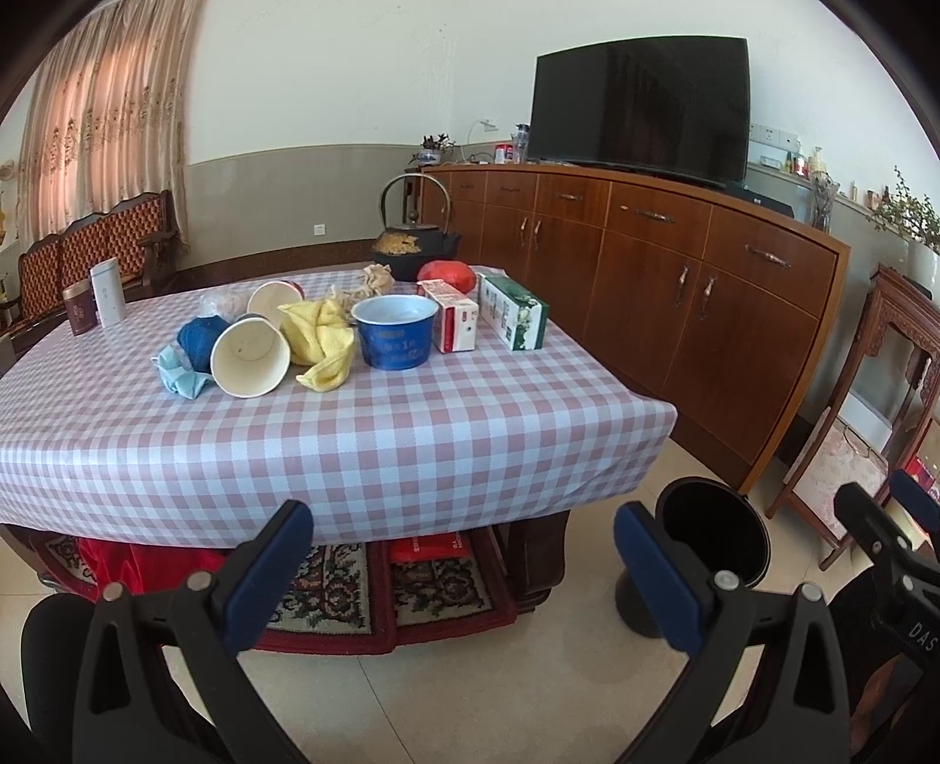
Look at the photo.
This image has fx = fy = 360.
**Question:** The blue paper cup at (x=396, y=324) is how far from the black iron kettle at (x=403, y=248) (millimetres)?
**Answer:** 298 millimetres

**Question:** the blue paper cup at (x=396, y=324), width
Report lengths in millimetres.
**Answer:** 66 millimetres

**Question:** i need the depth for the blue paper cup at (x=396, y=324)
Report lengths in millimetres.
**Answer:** 300 millimetres

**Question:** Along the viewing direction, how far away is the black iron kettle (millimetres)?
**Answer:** 535 millimetres

